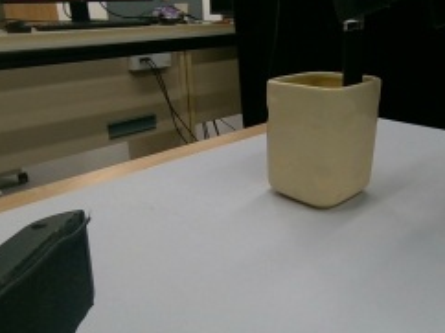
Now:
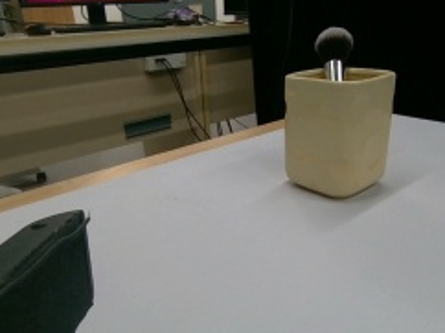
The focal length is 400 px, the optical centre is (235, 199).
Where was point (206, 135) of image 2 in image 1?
[192, 135]
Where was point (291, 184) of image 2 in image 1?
[274, 193]
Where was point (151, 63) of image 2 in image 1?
[135, 62]
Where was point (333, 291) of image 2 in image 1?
[316, 311]
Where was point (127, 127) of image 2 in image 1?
[111, 128]
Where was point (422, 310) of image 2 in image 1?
[408, 331]
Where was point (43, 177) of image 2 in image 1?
[24, 178]
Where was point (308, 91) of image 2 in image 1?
[290, 97]
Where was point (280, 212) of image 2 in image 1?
[262, 223]
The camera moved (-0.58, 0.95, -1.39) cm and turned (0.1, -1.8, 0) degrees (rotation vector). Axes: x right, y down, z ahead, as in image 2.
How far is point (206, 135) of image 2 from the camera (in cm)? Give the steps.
Same point in image 1: (192, 135)
Lens distortion: small
Corrected for the turn = (192, 135) rotated by (-0.1, 1.8, 0) degrees = (205, 136)
Parallax in x = 205 - 206 = -1 px, too small to triangulate
Depth by eye ≈ 175.1 cm
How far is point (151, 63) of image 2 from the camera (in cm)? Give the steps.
Same point in image 1: (135, 62)
Lens distortion: small
Corrected for the turn = (135, 62) rotated by (-0.1, 1.8, 0) degrees = (148, 64)
Parallax in x = 148 - 151 = -3 px, too small to triangulate
Depth by eye ≈ 147.8 cm
